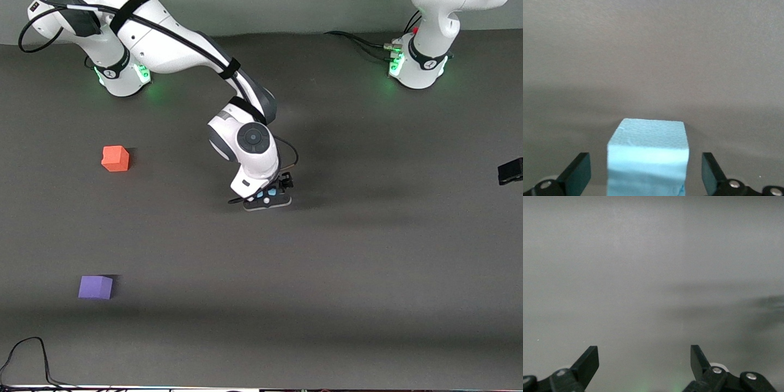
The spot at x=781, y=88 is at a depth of 18 centimetres.
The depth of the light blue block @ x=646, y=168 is 13 centimetres.
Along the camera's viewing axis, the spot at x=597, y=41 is 17 centimetres out.
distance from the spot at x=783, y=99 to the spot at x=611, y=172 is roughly 17 centimetres
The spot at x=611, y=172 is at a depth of 14 centimetres.
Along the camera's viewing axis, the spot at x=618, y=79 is 18 centimetres out.
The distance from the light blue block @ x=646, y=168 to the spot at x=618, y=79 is 9 centimetres.
